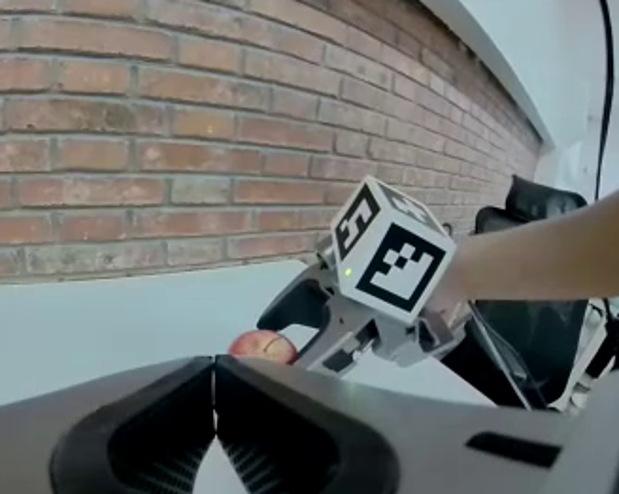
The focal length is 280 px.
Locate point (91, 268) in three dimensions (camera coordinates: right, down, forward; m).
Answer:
(-0.362, 0.044, 0.387)

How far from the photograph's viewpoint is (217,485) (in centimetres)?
20.3

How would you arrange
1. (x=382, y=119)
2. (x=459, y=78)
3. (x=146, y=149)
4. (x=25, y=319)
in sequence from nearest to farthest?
(x=25, y=319) → (x=146, y=149) → (x=382, y=119) → (x=459, y=78)

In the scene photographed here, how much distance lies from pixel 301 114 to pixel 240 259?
1.068 ft

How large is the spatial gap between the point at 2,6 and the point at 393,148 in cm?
88.9

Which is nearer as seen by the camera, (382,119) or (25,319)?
(25,319)

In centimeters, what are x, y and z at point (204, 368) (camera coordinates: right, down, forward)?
(-3.6, 4.5, 9.5)

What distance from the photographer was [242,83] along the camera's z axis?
446 millimetres

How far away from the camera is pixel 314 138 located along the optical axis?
59.6cm

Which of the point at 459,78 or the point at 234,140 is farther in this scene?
the point at 459,78

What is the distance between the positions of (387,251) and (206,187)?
1.247ft

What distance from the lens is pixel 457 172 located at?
44.58 inches

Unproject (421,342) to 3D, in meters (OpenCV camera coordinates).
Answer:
(0.103, 0.085, 0.261)

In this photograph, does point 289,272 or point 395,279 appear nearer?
point 395,279

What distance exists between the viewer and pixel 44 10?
19.9cm

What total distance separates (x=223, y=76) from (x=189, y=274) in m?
0.370

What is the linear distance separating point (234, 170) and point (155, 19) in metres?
0.291

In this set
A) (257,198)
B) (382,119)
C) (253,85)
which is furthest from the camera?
(382,119)

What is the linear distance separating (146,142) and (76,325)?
0.988ft

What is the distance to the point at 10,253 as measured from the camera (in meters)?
0.285

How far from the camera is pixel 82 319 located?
0.311m

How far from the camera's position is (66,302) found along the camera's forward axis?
32.6cm

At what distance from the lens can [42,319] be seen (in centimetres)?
27.7
